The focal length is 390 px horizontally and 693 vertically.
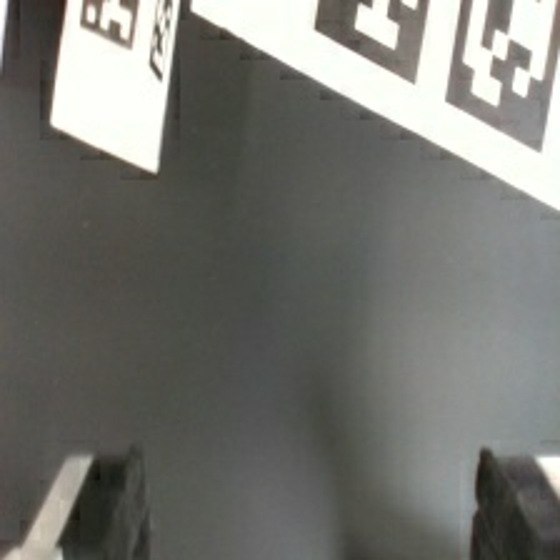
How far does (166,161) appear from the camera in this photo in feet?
0.572

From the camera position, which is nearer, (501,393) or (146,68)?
(146,68)

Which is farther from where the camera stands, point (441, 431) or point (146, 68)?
point (441, 431)

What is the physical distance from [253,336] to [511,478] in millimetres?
117

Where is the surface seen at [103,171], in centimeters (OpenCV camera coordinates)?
(-7.9, -2.6, 17.3)

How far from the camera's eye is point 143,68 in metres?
0.144

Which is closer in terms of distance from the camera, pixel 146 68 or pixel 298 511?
pixel 146 68

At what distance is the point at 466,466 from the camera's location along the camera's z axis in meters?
0.185

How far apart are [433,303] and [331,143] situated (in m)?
0.063

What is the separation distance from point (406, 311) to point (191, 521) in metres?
0.112

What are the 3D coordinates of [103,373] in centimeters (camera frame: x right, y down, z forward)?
(-8.0, 2.4, 17.6)

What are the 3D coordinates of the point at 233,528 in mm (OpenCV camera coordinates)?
(-23, 65, 180)

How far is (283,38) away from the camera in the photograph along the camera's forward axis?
0.175 m

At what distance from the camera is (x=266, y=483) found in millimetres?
181

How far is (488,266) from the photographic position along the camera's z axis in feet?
0.599

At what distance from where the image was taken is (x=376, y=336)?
181 mm

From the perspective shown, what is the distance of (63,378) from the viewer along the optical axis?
0.175m

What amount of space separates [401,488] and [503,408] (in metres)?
0.052

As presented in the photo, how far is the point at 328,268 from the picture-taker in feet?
0.588

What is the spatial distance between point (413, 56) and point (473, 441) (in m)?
0.104

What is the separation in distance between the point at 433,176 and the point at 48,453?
0.186 metres
